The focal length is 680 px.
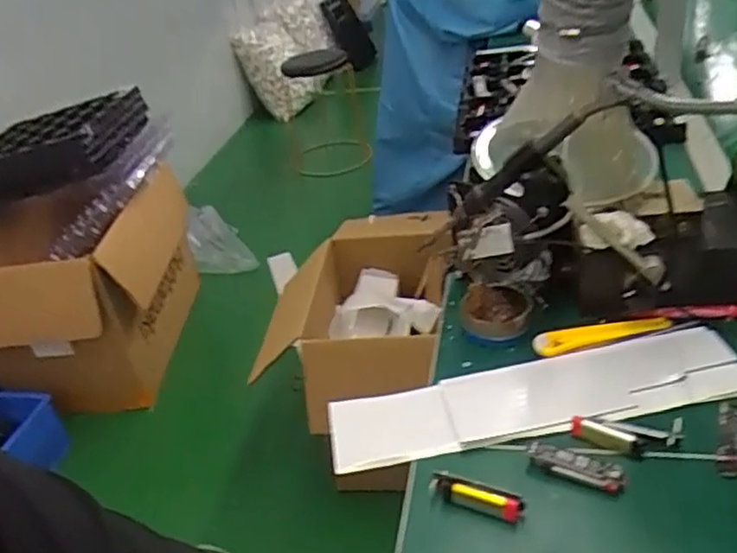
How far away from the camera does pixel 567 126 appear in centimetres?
54.8

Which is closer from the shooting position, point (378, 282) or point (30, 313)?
point (378, 282)

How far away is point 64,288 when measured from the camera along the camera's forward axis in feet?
5.596

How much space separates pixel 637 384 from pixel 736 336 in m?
0.115

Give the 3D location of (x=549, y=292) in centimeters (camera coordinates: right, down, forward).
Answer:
(17.6, 1.6, 65.9)

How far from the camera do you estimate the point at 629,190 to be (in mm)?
642

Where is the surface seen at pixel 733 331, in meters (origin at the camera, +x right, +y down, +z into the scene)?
(0.329, 0.049, 0.609)

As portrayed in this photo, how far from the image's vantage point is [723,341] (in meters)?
0.597

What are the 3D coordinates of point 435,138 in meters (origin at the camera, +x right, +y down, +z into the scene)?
(0.185, -0.380, 1.866)

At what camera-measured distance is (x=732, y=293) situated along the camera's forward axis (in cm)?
62.5

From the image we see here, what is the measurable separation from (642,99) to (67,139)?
1.687 m

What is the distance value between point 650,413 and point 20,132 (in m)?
1.918

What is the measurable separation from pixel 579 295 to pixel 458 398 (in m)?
0.164

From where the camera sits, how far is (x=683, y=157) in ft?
3.307

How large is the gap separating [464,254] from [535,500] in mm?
223

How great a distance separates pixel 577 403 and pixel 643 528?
0.112 m

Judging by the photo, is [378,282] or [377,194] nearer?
[378,282]

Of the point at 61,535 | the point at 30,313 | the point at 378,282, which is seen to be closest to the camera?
the point at 61,535

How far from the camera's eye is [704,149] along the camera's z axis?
1.005 meters

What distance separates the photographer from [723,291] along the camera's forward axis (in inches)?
24.54

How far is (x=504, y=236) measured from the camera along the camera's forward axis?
59.8 centimetres

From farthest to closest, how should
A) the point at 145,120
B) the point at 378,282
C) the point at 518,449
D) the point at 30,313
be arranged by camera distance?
1. the point at 145,120
2. the point at 30,313
3. the point at 378,282
4. the point at 518,449
